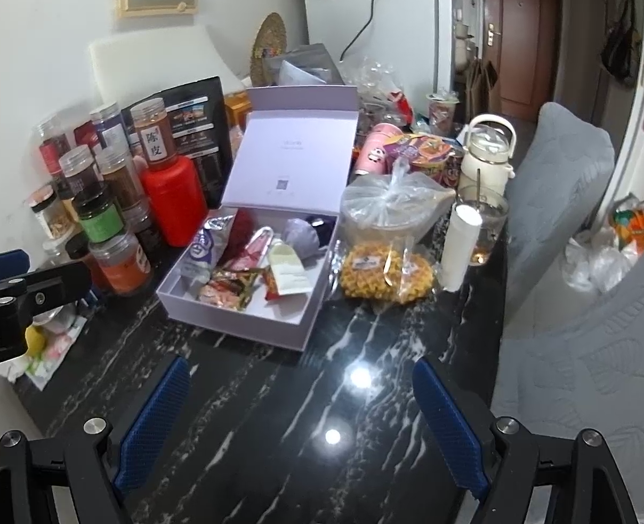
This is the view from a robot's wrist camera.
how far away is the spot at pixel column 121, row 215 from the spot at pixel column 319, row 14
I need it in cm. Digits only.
95.6

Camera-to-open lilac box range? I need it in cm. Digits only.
40.8

